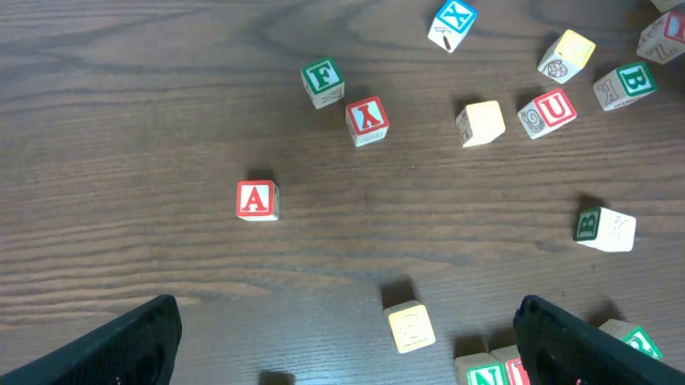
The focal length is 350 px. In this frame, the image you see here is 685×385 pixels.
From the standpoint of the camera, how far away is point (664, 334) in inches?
11.85

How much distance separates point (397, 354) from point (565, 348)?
248 mm

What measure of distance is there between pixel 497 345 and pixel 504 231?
100 mm

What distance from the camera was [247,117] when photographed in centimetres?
33.3

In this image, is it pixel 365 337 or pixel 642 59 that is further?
pixel 642 59

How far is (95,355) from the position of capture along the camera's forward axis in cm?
6.6

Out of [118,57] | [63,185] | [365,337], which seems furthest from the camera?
[118,57]

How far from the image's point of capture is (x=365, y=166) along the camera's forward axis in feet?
1.066

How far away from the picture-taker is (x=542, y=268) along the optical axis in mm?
310

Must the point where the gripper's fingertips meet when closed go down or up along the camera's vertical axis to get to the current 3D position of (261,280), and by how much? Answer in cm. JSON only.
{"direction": "down", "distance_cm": 4.3}

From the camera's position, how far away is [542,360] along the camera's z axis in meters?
0.079

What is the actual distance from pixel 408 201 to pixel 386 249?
0.158 feet

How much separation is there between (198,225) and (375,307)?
0.571ft

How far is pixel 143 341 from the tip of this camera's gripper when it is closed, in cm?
4.8

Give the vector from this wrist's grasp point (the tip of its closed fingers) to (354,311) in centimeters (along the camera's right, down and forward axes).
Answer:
(1.0, 6.9, 20.6)

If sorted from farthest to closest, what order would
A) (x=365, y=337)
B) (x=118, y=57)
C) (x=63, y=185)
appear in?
(x=118, y=57) → (x=63, y=185) → (x=365, y=337)

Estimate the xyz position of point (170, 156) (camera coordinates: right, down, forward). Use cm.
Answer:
(-16.3, -3.4, 32.5)

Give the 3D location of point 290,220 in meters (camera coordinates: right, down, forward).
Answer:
(-0.049, 0.025, 0.315)

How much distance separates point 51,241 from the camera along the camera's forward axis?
0.309m

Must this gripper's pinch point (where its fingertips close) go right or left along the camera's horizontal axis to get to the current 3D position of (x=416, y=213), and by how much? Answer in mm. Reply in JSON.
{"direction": "right", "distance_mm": 67}

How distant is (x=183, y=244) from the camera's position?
31.0cm

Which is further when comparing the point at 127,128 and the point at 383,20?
the point at 383,20

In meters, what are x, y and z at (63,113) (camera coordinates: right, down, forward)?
(-0.271, -0.077, 0.331)

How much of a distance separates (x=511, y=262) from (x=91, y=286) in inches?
14.68

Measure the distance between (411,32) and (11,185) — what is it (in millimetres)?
408

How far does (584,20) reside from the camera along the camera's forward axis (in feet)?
1.166

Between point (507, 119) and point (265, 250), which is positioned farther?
point (507, 119)
